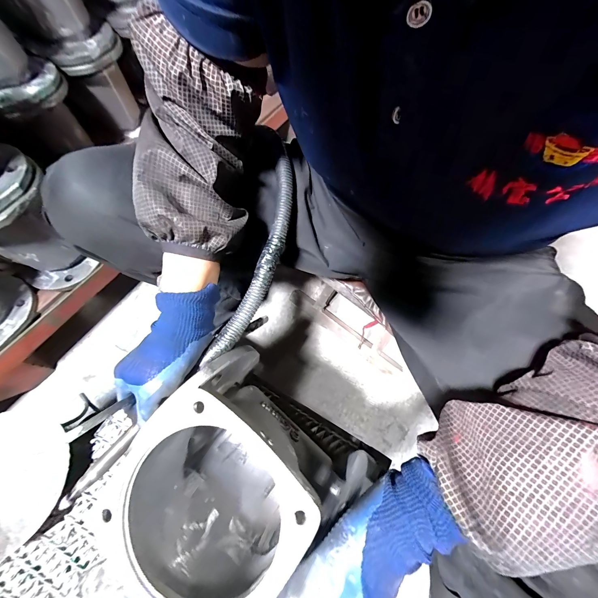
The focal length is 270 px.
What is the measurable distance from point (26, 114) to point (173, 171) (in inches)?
20.79

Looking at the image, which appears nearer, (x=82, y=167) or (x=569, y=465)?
(x=569, y=465)

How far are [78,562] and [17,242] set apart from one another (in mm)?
511

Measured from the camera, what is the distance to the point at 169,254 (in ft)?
0.878

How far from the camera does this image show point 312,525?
7.93 inches

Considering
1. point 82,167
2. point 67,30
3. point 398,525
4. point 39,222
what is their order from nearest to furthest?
point 398,525
point 82,167
point 39,222
point 67,30

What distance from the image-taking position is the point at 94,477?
277 millimetres

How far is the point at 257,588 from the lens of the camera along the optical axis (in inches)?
7.96

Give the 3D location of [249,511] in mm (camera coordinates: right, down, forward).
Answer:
(-59, 251, 325)

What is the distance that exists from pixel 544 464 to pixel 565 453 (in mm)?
13

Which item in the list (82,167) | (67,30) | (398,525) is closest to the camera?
(398,525)

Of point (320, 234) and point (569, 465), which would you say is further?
point (320, 234)

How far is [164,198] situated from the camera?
0.784 feet

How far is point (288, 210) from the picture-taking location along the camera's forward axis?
325 millimetres

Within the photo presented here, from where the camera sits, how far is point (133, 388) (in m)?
0.249

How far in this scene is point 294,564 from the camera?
0.649 feet

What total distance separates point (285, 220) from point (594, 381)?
11.54 inches

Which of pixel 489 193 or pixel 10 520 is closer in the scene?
pixel 489 193

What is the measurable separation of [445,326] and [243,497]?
31.0cm

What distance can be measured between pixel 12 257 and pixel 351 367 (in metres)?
0.740

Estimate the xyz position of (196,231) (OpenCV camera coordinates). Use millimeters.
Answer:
(-93, -61, 250)

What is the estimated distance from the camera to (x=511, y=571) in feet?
0.518

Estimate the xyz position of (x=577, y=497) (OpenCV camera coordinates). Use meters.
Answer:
(0.159, 0.113, 0.157)
